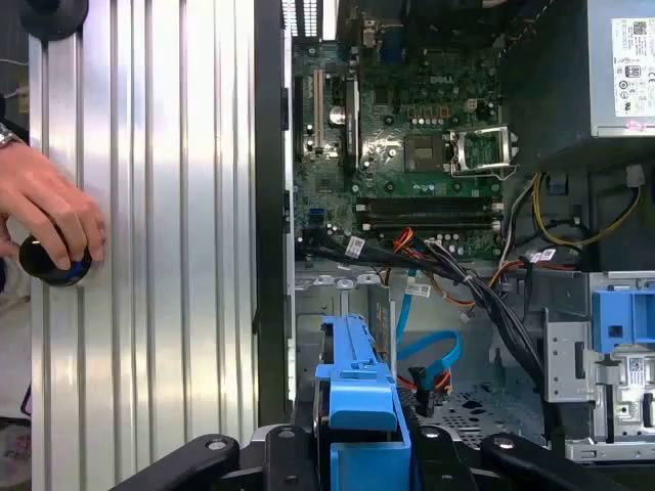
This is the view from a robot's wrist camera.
I want to know how far the spot at pixel (x=214, y=206) is from the camera. Measure in centimetres. Answer in a sentence. It's about 46.9 centimeters away.
What's the distance from my viewpoint to the spot at pixel (x=619, y=287) in centimetres? Tell me briefly. 30.3 centimeters or so.
the spot at pixel (x=621, y=388) vs the spot at pixel (x=537, y=256), which is further away
Answer in a sentence. The spot at pixel (x=537, y=256) is deeper.
Quick one: the spot at pixel (x=278, y=131) nearer the lens than the spot at pixel (x=342, y=155)? Yes.
Has the spot at pixel (x=296, y=226) got more than 26 centimeters of space between it and the camera? Yes.
How far is the spot at pixel (x=619, y=287) located from the spot at pixel (x=214, y=206) in centimetres? Answer in a sentence. My estimate is 39.6 centimeters.
